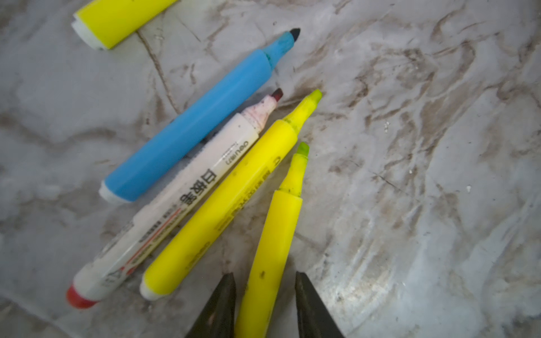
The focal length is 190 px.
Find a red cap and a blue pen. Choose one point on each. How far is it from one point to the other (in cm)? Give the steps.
Red cap: at (77, 302), depth ≈ 8.0 cm
Blue pen: at (149, 163), depth ≈ 8.7 cm
Difference across the image ≈ 6.1 cm
Depth difference = 8.7 - 8.0 = 0.7 cm
Total distance = √(difference across the image² + depth difference²) = √(6.1² + 0.7²) = 6.1 cm
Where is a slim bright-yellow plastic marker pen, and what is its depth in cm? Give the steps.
Location: (168, 270)
Edge pixels: (144, 297), (321, 93)
Size in pixels = √((321 - 144)² + (297 - 93)²) = 270 px
Real size ≈ 12.3 cm
Depth = focal length × real size / size in pixels = 190 × 12.3 / 270 = 8.7 cm
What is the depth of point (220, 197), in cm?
8.8
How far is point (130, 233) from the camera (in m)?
0.083
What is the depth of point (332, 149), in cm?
10.7
